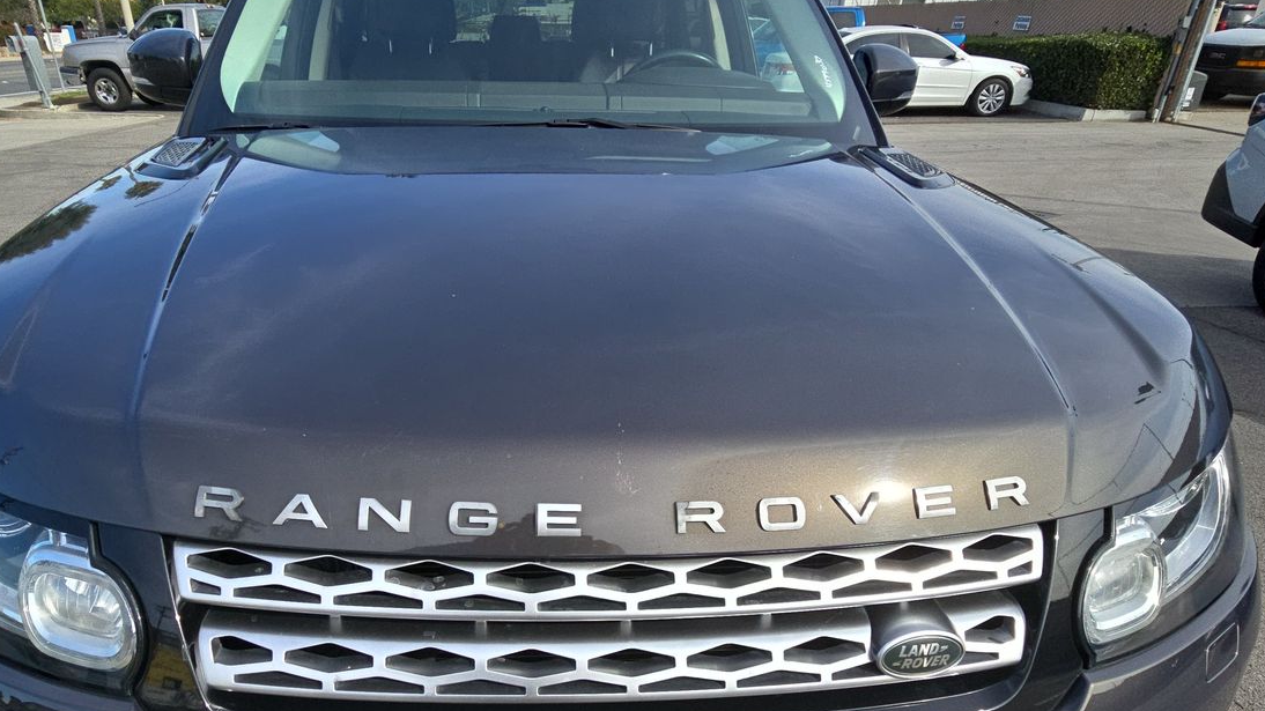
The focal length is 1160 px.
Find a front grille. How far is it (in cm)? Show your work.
Position in the image: (593, 617)
Edge pixels: (194, 631), (1022, 609)
Apparent size = √((1022 - 194)² + (631 - 609)²) = 828 px
True size ≈ 103.1 cm
Distance from the camera = focal length · true size / apparent size = 1160 · 103.1 / 828 = 144.4 cm
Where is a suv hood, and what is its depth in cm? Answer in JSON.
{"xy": [553, 353], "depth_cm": 155.2}
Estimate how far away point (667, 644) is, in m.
1.450
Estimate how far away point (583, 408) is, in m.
1.468
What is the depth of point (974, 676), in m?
1.541
